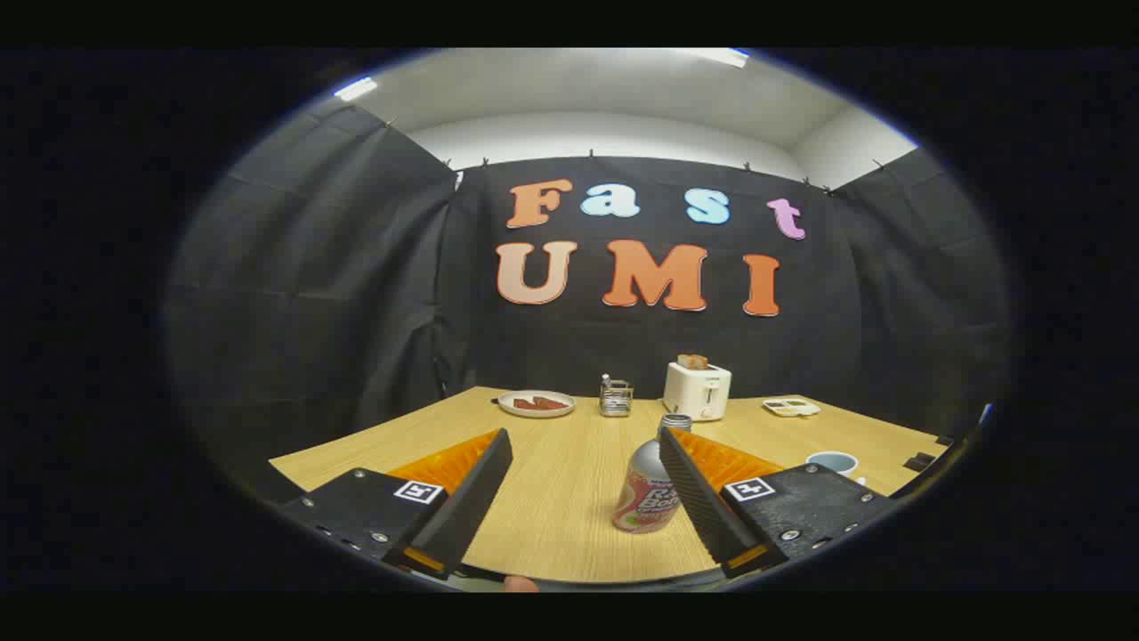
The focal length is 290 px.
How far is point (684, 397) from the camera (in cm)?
60.9
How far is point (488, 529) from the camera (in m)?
0.229
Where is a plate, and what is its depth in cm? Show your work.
Position in the image: (523, 394)
Edges: (497, 404), (575, 404)
Apparent size = 575 - 497 = 78 px
True size ≈ 20.5 cm
Distance = focal length * true size / apparent size = 290 * 20.5 / 78 = 76.2 cm
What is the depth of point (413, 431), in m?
0.503
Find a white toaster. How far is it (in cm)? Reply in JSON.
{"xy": [698, 388], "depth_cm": 59.2}
